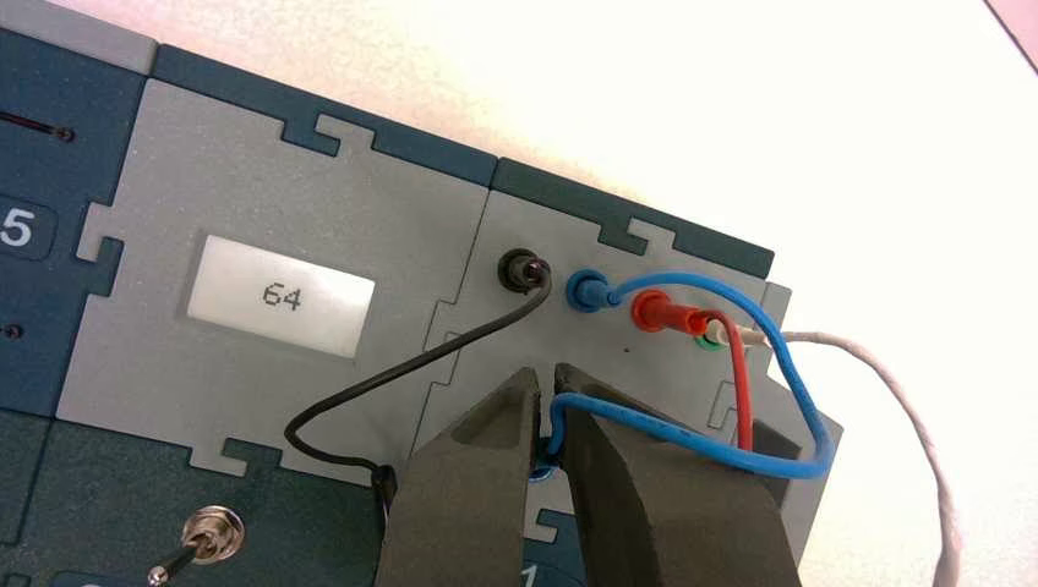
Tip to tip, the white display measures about 5cm.
